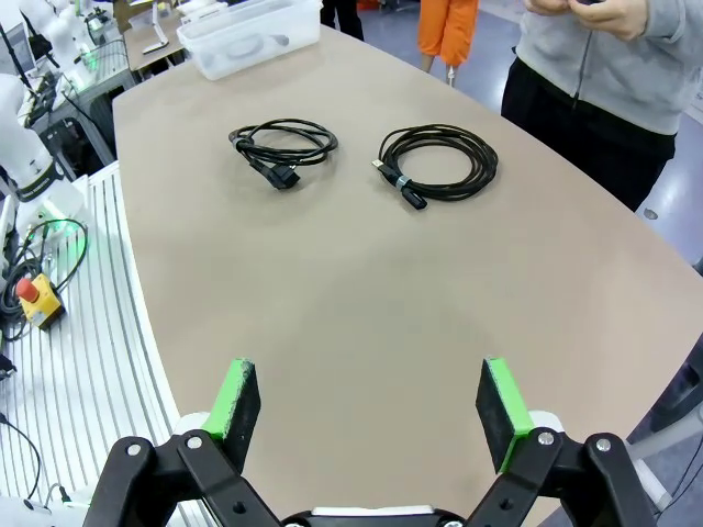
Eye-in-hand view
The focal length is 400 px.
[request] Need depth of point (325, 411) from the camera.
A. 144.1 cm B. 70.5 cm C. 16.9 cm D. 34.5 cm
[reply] D
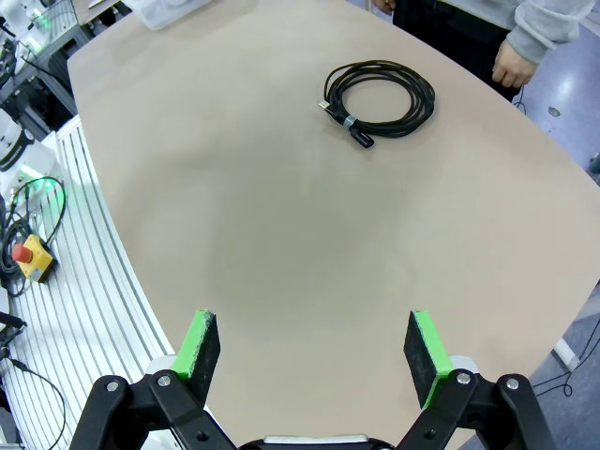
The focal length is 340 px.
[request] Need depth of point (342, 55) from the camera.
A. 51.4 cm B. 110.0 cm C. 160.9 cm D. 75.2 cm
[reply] A
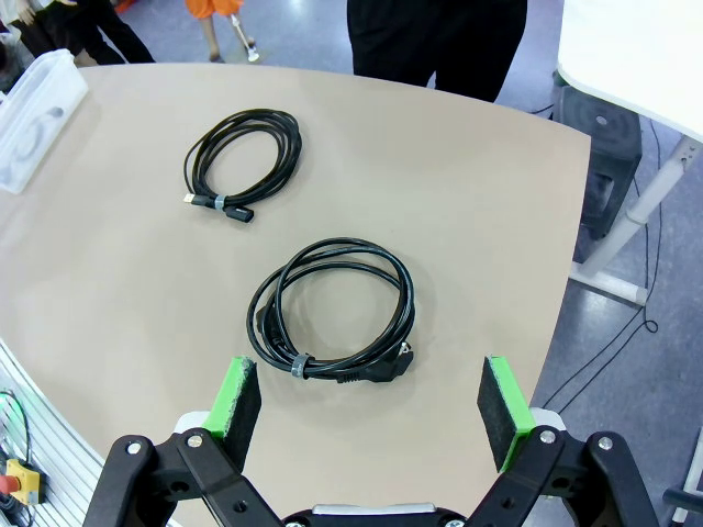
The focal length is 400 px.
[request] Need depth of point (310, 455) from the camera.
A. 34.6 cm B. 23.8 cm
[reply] A
